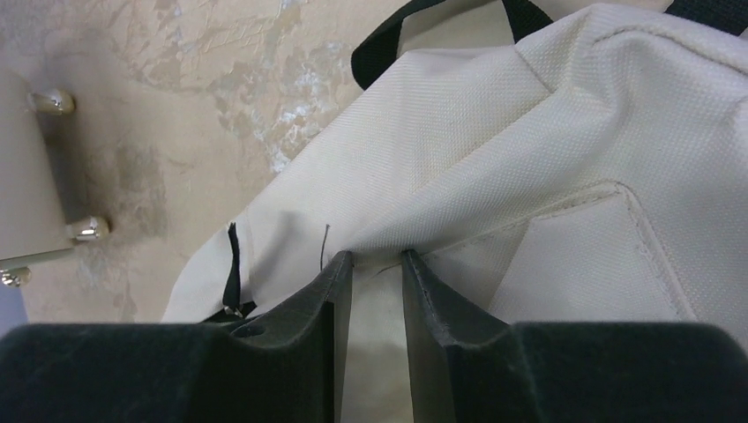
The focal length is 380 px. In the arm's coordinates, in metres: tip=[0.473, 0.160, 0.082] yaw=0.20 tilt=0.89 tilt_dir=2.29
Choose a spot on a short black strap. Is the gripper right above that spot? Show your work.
Short black strap: pixel (375, 55)
Going straight down, the gripper lands at: (379, 255)
Error right in the image ≈ -0.033 m
Error up in the image ≈ 0.091 m
Image right, in the arm's axes = (cos(yaw), sin(yaw)) = (cos(0.20), sin(0.20)) = (0.980, 0.199)
Image up, in the arm's axes = (-sin(yaw), cos(yaw)) = (-0.199, 0.980)
Move = error right · image right + error up · image up = -0.033 · (0.980, 0.199) + 0.091 · (-0.199, 0.980) = (-0.050, 0.083) m
Target = tip + move = (0.473, 0.160) + (-0.050, 0.083) = (0.423, 0.243) m
Length of the move = √((-0.050)² + 0.083²) = 0.097 m
Lined up (within 0.02 m)? 0.097 ≥ 0.02, so no
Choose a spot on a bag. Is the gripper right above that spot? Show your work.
Bag: pixel (536, 159)
Going straight down, the gripper lands at: (379, 255)
Error right in the image ≈ 0.057 m
Error up in the image ≈ 0.038 m
Image right, in the arm's axes = (cos(yaw), sin(yaw)) = (cos(0.20), sin(0.20)) = (0.980, 0.199)
Image up, in the arm's axes = (-sin(yaw), cos(yaw)) = (-0.199, 0.980)
Move = error right · image right + error up · image up = 0.057 · (0.980, 0.199) + 0.038 · (-0.199, 0.980) = (0.048, 0.049) m
Target = tip + move = (0.473, 0.160) + (0.048, 0.049) = (0.521, 0.209) m
Length of the move = √(0.048² + 0.049²) = 0.069 m
Lined up (within 0.02 m)? 0.069 ≥ 0.02, so no
